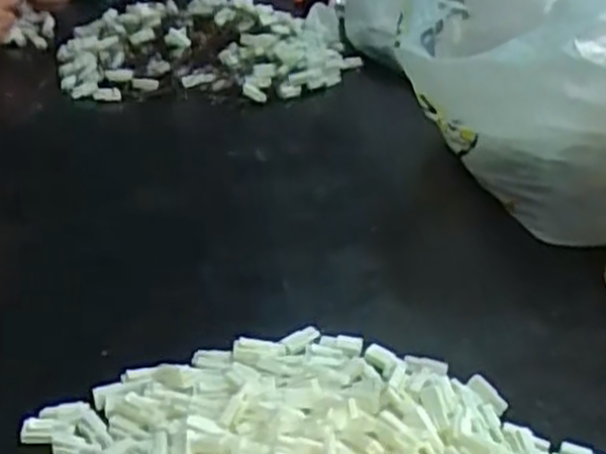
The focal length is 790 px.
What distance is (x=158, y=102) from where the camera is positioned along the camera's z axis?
86.6 cm

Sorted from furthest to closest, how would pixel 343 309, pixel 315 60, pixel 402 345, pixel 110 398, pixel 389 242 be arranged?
pixel 315 60, pixel 389 242, pixel 343 309, pixel 402 345, pixel 110 398

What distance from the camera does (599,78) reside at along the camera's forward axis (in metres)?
0.542

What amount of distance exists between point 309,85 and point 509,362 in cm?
47.3

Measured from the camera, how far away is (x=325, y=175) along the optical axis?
2.270ft

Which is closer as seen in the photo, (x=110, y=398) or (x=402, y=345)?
(x=110, y=398)

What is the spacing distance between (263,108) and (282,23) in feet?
0.673

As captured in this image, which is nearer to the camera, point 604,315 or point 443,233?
point 604,315

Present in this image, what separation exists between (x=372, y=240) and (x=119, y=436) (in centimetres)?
26.0

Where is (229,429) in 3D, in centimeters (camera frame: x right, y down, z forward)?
(-3.7, 10.2, 40.8)

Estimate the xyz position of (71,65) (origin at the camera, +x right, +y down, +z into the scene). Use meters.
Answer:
(-0.261, -0.183, 0.895)

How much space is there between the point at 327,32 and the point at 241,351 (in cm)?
66.3

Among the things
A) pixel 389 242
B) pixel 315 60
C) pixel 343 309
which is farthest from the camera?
pixel 315 60

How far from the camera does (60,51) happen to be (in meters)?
0.940

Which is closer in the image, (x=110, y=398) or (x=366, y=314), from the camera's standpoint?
(x=110, y=398)

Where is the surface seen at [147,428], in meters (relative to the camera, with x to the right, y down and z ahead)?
(-0.079, 0.102, 0.414)

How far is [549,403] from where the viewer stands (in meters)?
0.459

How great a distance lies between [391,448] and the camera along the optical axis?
0.389m

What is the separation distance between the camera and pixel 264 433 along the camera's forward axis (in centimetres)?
40.9

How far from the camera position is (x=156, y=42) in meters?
0.947

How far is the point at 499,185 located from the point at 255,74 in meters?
0.334

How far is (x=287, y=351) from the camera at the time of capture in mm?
470

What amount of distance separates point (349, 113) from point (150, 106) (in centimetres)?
21.7
